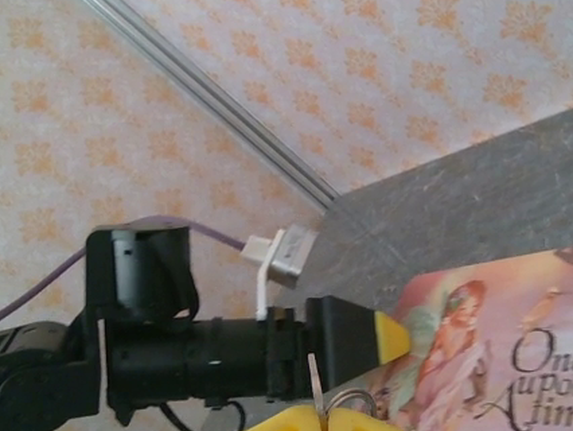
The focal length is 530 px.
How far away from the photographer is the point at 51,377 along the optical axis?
32.3 centimetres

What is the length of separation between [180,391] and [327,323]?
112 millimetres

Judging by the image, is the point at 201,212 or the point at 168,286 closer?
the point at 168,286

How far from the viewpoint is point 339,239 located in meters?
0.803

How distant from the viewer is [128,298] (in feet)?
1.139

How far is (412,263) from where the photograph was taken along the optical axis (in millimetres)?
592

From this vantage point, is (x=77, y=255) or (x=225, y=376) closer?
(x=225, y=376)

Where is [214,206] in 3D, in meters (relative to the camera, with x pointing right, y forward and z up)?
(-0.119, 0.896, 0.014)

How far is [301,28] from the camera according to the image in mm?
703

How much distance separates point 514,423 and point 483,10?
442 mm

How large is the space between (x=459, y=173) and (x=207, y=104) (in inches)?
17.95

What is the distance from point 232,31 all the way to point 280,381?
0.588 meters

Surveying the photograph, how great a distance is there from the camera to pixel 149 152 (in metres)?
0.858

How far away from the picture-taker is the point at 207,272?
0.865 m

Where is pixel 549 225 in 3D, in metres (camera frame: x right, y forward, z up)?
(0.234, 0.449, -0.009)

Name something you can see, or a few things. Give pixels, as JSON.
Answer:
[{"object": "key", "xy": [316, 387]}]

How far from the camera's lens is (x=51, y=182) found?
30.75 inches

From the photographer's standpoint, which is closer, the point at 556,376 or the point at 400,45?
the point at 556,376
